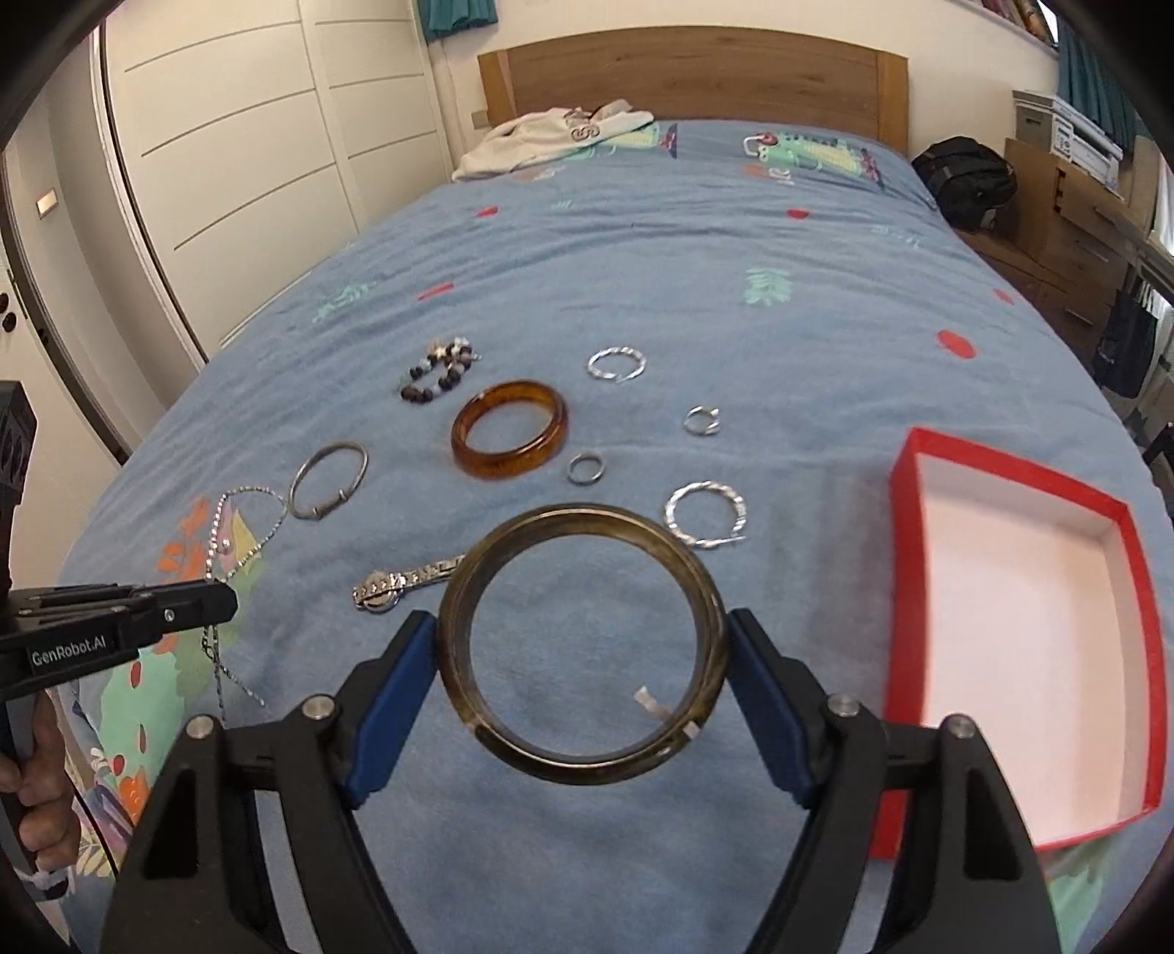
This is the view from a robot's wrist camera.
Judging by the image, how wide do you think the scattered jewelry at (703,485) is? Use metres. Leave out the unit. 0.041
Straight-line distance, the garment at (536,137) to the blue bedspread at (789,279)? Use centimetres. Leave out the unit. 110.7
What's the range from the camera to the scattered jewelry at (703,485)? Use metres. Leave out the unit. 0.228
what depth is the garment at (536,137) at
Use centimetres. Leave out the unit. 102.5
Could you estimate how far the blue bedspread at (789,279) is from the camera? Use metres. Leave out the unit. 0.392
